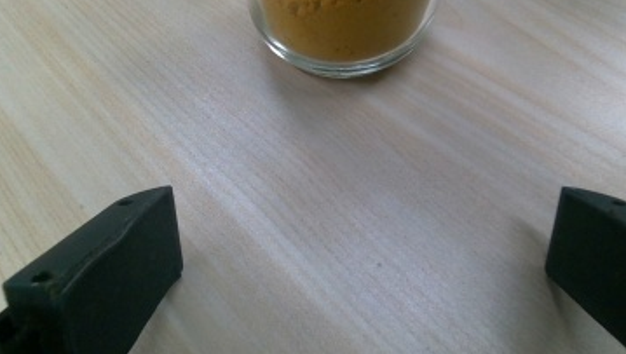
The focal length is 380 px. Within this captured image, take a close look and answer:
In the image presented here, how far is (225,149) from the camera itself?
0.09 meters

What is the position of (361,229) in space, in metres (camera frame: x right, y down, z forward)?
(0.010, 0.011, 0.080)

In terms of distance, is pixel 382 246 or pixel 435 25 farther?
pixel 435 25

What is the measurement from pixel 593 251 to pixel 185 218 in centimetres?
7.5

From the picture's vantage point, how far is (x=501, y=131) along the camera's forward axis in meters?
0.09

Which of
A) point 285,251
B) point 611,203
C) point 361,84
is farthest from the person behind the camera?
point 361,84

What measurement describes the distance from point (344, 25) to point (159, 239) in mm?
53

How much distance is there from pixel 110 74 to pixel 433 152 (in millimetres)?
85

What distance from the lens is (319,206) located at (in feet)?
0.27

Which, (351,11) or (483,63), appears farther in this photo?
(483,63)

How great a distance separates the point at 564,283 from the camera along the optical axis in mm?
65

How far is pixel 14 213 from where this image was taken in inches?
3.29

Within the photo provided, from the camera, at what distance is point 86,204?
0.275 ft

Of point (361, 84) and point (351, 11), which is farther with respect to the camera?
point (361, 84)

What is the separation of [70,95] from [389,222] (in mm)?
86

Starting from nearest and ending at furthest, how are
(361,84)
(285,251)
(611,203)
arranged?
(611,203), (285,251), (361,84)

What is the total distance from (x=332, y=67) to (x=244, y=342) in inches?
2.40

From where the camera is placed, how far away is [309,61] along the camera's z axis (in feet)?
0.29

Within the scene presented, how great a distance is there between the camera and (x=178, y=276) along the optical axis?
0.07 metres

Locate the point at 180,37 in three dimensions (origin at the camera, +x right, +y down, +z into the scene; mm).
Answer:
(-37, -39, 107)

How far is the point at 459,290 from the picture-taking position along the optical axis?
74 mm

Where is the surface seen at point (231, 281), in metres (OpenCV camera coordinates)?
(-0.016, 0.021, 0.076)

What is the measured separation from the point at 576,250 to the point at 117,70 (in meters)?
0.11
